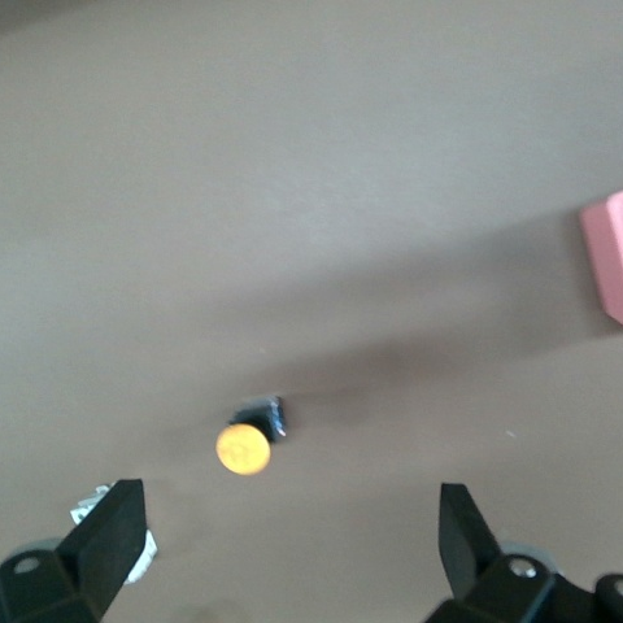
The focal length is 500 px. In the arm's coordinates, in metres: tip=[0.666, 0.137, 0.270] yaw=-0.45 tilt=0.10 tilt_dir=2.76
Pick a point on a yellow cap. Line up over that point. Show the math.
Yellow cap: pixel (242, 447)
Where the gripper would land: (345, 343)
Offset right in the picture ≈ -0.075 m
Offset up in the picture ≈ -0.067 m
Picture right, in the arm's axes = (cos(yaw), sin(yaw)) = (cos(-0.45), sin(-0.45)) = (0.900, -0.435)
Picture up, in the arm's axes = (-sin(yaw), cos(yaw)) = (0.435, 0.900)
Move = offset right · picture right + offset up · picture up = -0.075 · (0.900, -0.435) + (-0.067) · (0.435, 0.900) = (-0.097, -0.028) m
Target = tip + move = (0.666, 0.137) + (-0.097, -0.028) = (0.569, 0.109) m
Length of the move = √((-0.097)² + (-0.028)²) = 0.101 m
Lined up to begin with (within 0.02 m)? 0.101 ≥ 0.02, so no
